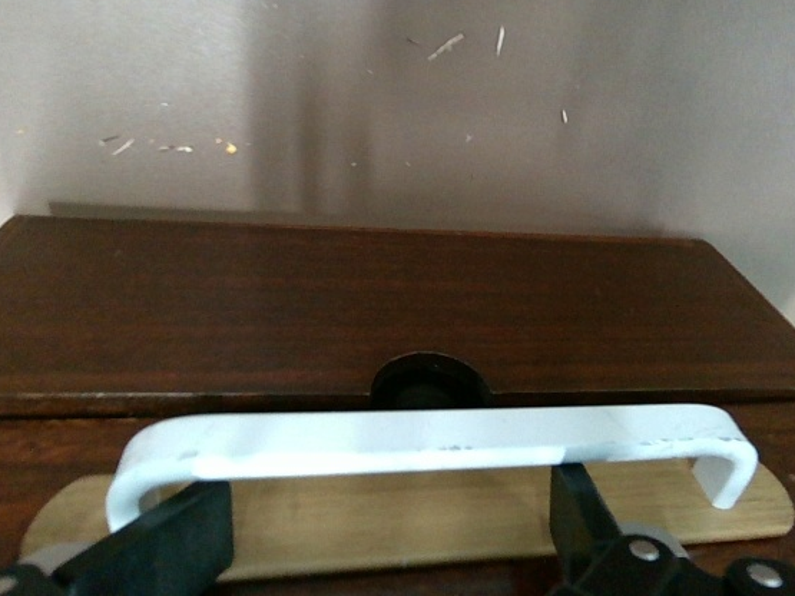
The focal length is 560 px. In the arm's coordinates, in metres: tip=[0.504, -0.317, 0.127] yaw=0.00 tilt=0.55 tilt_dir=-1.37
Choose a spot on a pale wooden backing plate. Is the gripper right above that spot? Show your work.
Pale wooden backing plate: pixel (404, 517)
Where the gripper would land: (368, 228)
Gap right in the picture ≈ 0.003 m
Gap up in the picture ≈ 0.008 m (as if seen from straight overhead; perspective puts the point's pixel below the landing spot)
Picture right, in the arm's axes = (cos(yaw), sin(yaw)) = (cos(0.00), sin(0.00)) = (1.000, 0.000)
Picture up, in the arm's axes = (-sin(yaw), cos(yaw)) = (0.000, 1.000)
Move = gap right * picture right + gap up * picture up = 0.003 * (1.000, 0.000) + 0.008 * (0.000, 1.000) = (0.003, 0.008) m
Goal = tip + move = (0.504, -0.317) + (0.003, 0.008) = (0.507, -0.309) m
Length of the move = sqrt(0.003^2 + 0.008^2) = 0.009 m
Lined up (within 0.02 m)? 0.009 < 0.02, so yes
